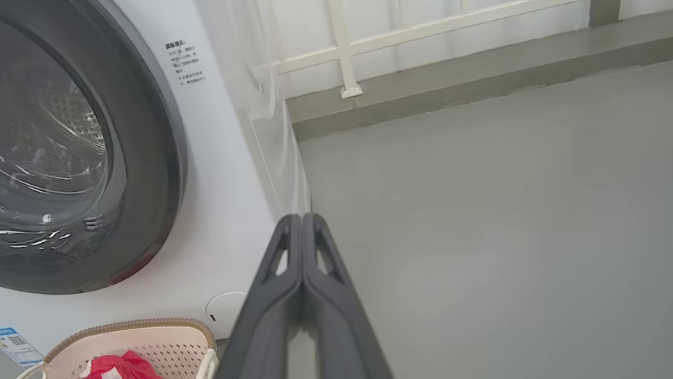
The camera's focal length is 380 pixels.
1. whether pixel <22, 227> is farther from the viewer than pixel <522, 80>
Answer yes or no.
no
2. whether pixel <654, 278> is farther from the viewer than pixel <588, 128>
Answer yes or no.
no
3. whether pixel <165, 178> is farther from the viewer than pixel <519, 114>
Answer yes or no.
no
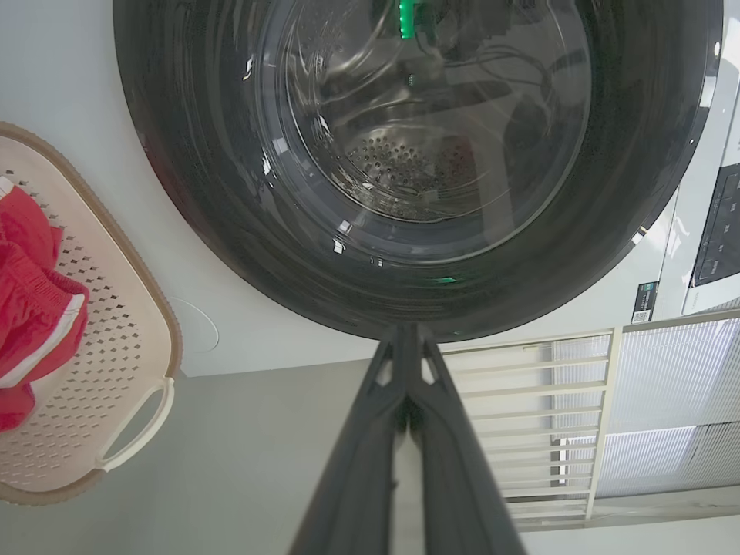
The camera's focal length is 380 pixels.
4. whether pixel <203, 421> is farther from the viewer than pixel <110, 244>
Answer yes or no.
yes
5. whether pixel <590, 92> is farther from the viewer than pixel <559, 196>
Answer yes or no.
no
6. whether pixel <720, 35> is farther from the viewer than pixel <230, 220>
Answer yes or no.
no
